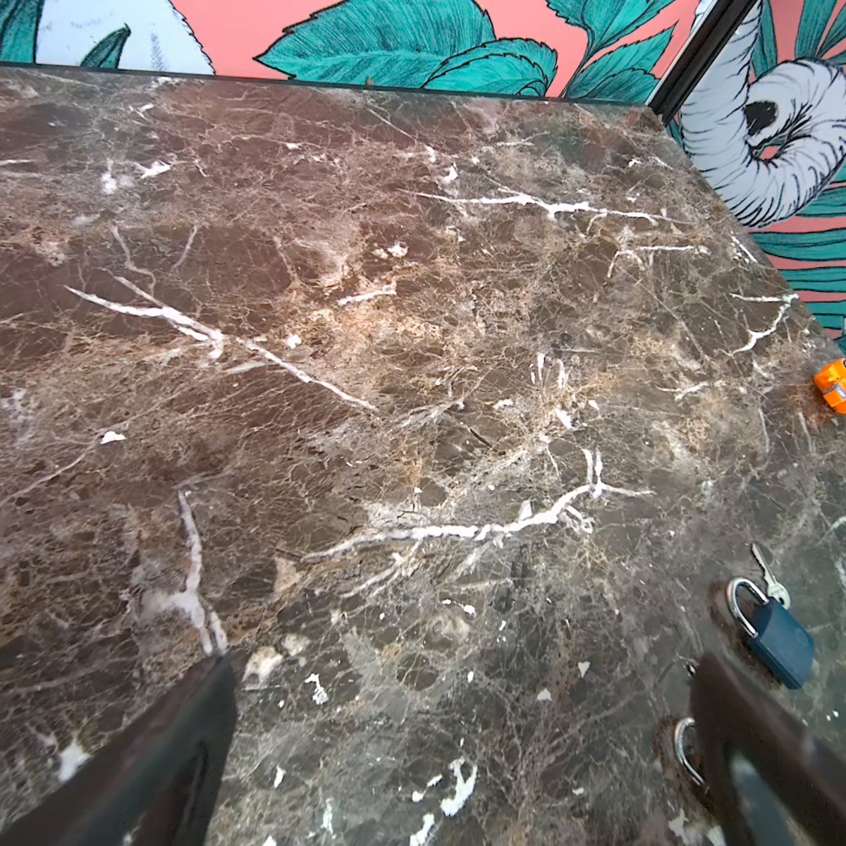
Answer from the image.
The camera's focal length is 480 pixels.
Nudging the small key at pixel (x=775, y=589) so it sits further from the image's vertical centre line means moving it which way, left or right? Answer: right
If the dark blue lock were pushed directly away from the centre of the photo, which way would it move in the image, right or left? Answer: right
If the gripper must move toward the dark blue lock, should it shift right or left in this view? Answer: right
